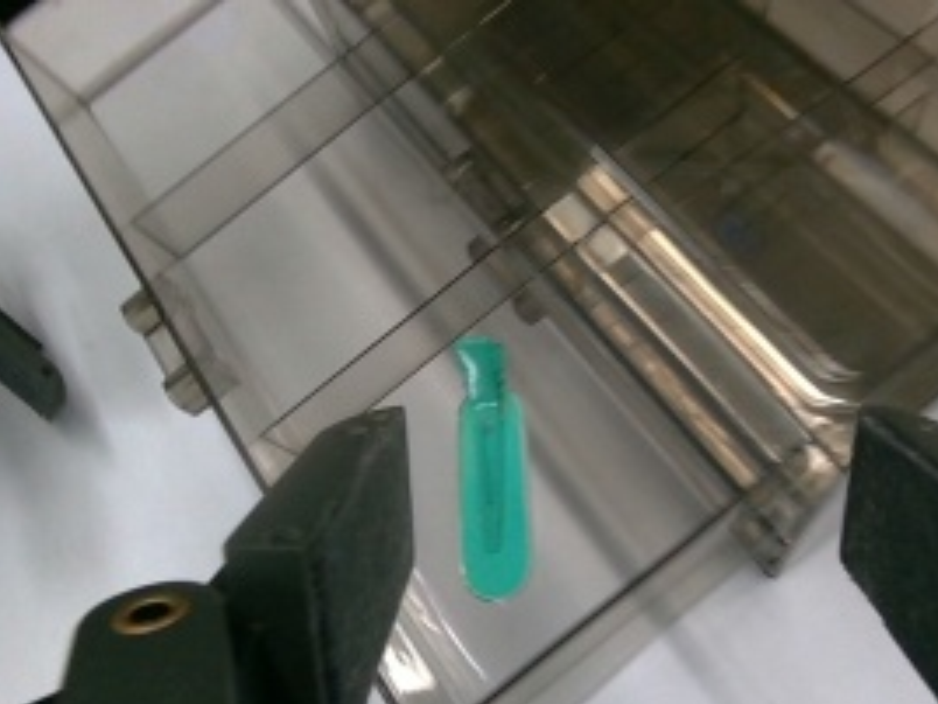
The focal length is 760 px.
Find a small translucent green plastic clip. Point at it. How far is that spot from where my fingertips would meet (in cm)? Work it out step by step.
Where the fingertips would meet: pixel (629, 464), depth ≈ 11.2 cm
Small translucent green plastic clip: pixel (491, 415), depth ≈ 16.0 cm
Ahead = object depth − fingertip depth = 16.0 − 11.2 = 4.8 cm
Right of the fingertips ≈ -2.5 cm
Down from the fingertips ≈ -0.7 cm
Distance = √(ahead² + right² + down²) = √(4.8² + (-2.5)² + (-0.7)²) = 5.5 cm
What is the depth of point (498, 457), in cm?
15.7
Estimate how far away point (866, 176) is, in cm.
24.7
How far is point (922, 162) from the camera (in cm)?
24.5
